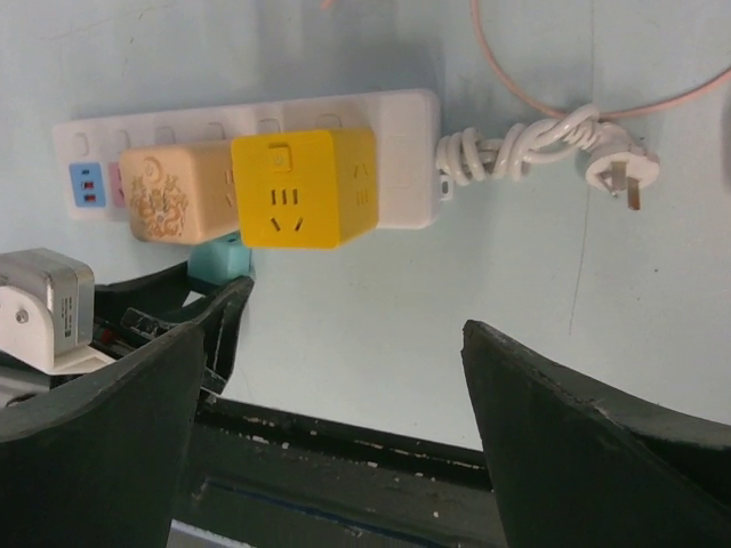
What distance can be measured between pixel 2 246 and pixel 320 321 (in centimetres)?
35.7

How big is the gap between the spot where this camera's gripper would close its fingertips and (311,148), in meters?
0.119

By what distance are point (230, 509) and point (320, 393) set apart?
16.8cm

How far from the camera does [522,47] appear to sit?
27.5 cm

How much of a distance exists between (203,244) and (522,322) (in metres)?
0.225

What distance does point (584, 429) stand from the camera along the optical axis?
80mm

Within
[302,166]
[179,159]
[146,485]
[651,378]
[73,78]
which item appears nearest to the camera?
[146,485]

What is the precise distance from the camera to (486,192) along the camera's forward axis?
0.990 ft

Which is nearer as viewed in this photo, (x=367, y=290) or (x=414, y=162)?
(x=414, y=162)

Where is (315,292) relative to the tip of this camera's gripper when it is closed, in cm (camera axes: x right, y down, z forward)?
(-2.7, -0.4, 21.2)

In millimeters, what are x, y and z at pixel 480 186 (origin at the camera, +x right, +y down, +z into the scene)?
(69, -53, 302)

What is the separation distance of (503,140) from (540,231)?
0.196 feet

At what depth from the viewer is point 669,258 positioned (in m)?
0.278

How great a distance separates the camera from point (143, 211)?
0.283 metres

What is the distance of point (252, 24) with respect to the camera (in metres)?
0.324

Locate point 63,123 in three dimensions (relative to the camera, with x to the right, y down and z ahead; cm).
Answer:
(-23.4, -11.6, 36.3)

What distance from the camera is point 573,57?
26.9 centimetres

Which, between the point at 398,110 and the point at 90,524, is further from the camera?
the point at 398,110

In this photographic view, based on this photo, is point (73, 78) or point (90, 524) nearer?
point (90, 524)

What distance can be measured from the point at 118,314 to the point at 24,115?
0.816ft

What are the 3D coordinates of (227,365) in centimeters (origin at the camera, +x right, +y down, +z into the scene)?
(-9.7, 6.4, 33.9)

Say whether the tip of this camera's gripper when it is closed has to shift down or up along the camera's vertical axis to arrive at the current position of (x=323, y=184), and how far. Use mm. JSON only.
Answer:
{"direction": "up", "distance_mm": 61}

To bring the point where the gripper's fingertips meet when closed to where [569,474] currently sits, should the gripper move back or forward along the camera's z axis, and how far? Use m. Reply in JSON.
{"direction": "back", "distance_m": 0.064}

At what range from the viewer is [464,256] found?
1.037 feet

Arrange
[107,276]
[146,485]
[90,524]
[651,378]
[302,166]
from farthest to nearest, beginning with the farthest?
1. [107,276]
2. [651,378]
3. [302,166]
4. [146,485]
5. [90,524]

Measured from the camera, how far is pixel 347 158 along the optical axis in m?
0.249

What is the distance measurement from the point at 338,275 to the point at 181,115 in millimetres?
154
